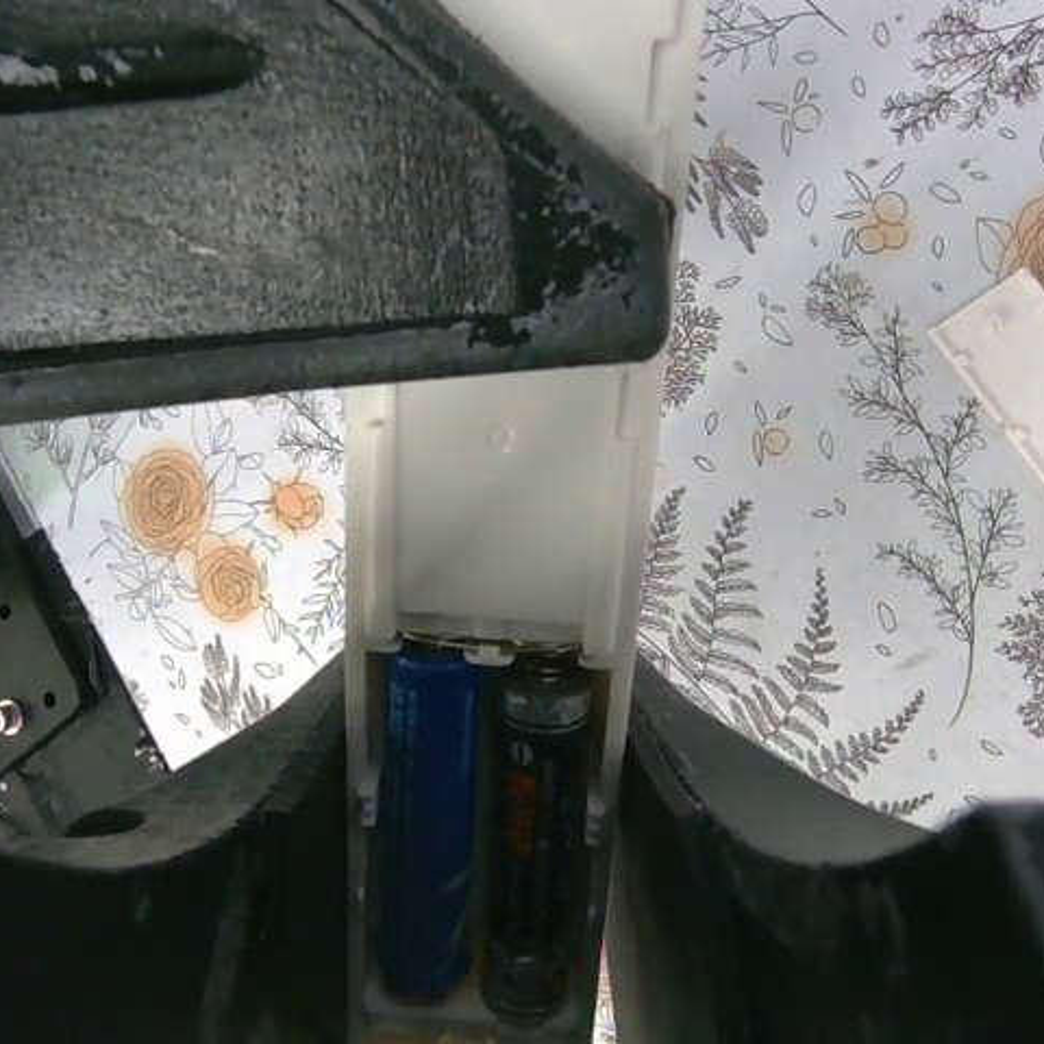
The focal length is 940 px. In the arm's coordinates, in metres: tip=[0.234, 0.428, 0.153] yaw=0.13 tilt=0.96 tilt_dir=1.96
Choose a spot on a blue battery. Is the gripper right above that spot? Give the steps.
Blue battery: pixel (427, 771)
Going straight down, the gripper lands at: (659, 611)
Error right in the image ≈ 0.013 m (measured parallel to the ground, though from here the point appears left of the landing spot)
Error up in the image ≈ -0.009 m
Image right, in the arm's axes = (cos(yaw), sin(yaw)) = (cos(0.13), sin(0.13)) = (0.992, 0.130)
Image up, in the arm's axes = (-sin(yaw), cos(yaw)) = (-0.130, 0.992)
Move = error right · image right + error up · image up = 0.013 · (0.992, 0.130) + (-0.009) · (-0.130, 0.992) = (0.014, -0.007) m
New position = tip + move = (0.234, 0.428) + (0.014, -0.007) = (0.248, 0.421) m
Length of the move = √(0.014² + (-0.007)²) = 0.016 m
Lined up (within 0.02 m)? 0.016 < 0.02, so yes
